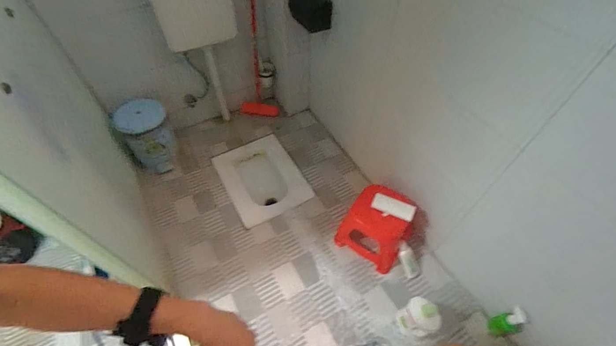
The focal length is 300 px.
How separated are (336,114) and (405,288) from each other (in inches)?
43.57

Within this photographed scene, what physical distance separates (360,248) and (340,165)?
547 mm

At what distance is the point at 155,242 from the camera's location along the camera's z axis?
4.376 feet

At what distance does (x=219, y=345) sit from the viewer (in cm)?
37.7

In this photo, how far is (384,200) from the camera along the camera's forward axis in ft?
4.158

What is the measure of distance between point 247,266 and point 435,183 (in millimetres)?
954

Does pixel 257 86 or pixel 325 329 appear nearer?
pixel 325 329

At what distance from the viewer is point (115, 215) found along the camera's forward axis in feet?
4.079

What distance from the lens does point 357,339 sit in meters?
1.201

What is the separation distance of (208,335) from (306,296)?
39.60 inches

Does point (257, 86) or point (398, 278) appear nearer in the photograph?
point (398, 278)

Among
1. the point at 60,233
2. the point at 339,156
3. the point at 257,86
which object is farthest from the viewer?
the point at 257,86

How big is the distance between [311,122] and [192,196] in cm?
89.4

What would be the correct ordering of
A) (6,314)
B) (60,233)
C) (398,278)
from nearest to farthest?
1. (6,314)
2. (60,233)
3. (398,278)

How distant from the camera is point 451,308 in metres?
1.296

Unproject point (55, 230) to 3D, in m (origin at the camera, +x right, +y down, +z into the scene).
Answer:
(-0.595, 0.135, 0.700)

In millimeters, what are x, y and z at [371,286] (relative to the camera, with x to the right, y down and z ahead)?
(288, 515, 1342)

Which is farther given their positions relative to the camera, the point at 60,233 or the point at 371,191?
the point at 371,191

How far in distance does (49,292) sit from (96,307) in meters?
0.047

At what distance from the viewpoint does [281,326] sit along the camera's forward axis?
1.235m

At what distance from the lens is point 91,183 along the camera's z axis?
118.8cm

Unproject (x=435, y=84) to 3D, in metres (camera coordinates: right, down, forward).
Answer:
(0.513, -0.357, 1.193)

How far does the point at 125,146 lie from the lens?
1611mm
